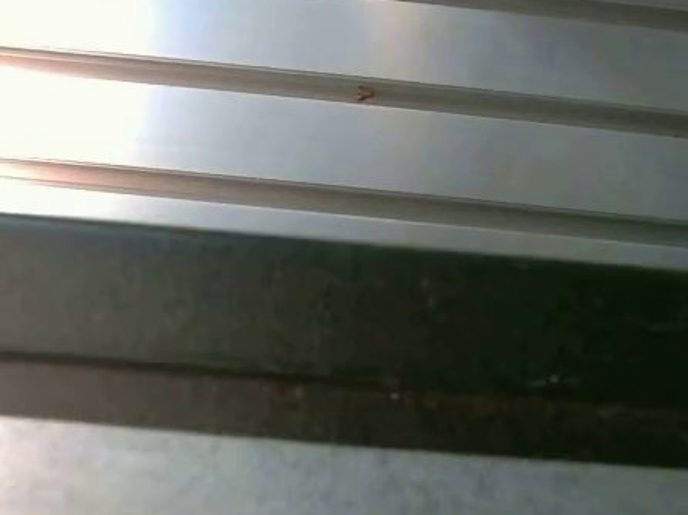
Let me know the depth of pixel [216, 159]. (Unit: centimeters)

22 centimeters

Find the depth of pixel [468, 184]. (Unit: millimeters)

215 millimeters

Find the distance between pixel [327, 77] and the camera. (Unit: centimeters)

22 centimeters

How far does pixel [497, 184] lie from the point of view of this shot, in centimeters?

22 centimeters

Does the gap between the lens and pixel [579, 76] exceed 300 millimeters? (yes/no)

no

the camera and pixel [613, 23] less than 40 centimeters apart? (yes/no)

yes

